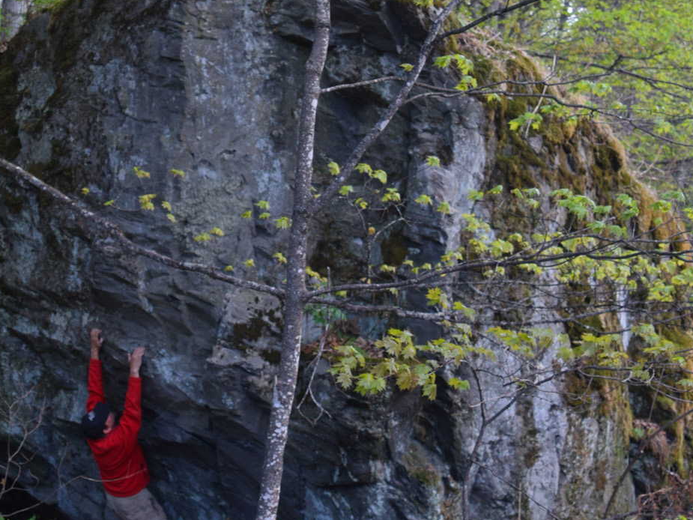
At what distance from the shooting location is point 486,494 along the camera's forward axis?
6.44 meters

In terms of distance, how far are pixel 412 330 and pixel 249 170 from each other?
1.85 m

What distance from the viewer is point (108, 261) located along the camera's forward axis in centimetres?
614

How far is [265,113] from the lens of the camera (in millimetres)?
6162

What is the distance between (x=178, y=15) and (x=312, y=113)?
226 cm

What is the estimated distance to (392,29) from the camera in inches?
244

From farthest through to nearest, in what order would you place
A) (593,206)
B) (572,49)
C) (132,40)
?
(572,49), (132,40), (593,206)

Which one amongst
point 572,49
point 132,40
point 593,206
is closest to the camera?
point 593,206

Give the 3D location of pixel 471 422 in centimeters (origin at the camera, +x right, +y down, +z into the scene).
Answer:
(97, 131, 621)

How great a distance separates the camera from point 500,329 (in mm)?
4924

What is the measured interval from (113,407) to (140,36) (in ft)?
10.7

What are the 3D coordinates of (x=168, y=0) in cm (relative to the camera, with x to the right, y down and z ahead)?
(-150, -217, 605)

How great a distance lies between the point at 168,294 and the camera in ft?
20.1

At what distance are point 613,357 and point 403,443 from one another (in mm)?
1675

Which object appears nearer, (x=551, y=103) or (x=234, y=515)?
(x=551, y=103)

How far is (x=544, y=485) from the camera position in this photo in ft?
22.1

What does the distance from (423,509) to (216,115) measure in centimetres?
358

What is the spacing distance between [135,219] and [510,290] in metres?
3.22

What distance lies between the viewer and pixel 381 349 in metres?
5.71

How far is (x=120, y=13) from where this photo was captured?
6268 mm

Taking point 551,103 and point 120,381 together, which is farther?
point 120,381

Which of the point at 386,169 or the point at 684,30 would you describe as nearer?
the point at 386,169

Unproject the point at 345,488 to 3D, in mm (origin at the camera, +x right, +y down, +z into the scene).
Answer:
(-33, 1825, 6013)
